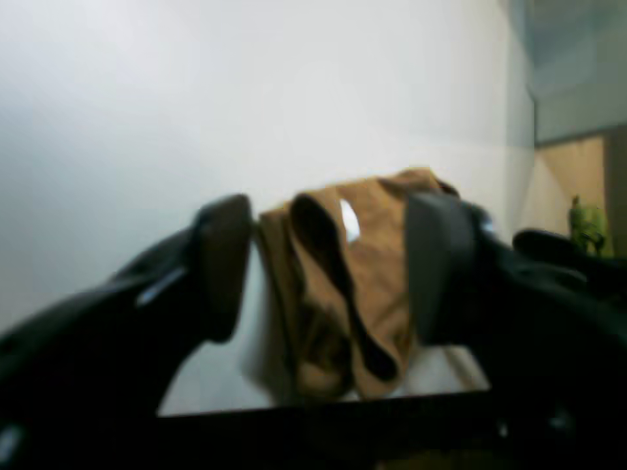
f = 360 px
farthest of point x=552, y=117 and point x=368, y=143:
point x=552, y=117
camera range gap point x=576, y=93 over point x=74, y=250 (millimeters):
432
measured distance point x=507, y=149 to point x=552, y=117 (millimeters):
183
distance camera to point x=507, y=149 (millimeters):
537
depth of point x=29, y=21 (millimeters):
166
